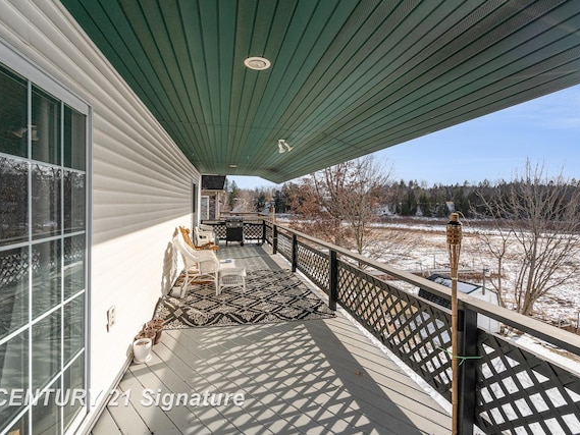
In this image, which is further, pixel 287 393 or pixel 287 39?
pixel 287 393

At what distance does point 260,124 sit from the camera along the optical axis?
406 cm

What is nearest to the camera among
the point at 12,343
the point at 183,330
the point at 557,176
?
the point at 12,343

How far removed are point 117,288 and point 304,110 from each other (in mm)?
2521

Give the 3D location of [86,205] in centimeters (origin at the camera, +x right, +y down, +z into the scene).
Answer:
(-131, -8, 196)

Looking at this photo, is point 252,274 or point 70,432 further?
point 252,274

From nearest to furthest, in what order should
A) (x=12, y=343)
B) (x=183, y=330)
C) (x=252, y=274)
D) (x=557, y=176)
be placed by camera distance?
(x=12, y=343)
(x=183, y=330)
(x=252, y=274)
(x=557, y=176)

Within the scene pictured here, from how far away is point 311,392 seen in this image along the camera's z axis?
2463mm

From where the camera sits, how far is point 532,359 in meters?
1.55

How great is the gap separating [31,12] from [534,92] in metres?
3.46

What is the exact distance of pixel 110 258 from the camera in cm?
240

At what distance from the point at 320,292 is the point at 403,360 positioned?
251cm

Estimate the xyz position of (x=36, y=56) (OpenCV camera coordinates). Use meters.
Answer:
(-1.14, -0.73, 1.37)

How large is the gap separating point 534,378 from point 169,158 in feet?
16.9

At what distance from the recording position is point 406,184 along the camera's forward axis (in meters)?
24.5

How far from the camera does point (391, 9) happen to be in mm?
1628

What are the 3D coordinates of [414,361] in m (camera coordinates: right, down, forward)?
(1.04, 1.20, 2.55)

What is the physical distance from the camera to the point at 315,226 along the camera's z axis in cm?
1356

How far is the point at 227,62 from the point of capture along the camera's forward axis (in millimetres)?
2296

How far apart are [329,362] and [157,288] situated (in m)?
2.57

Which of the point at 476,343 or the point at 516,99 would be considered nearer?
the point at 476,343

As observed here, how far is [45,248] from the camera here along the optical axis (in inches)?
58.7

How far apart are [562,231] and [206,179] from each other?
1365 centimetres
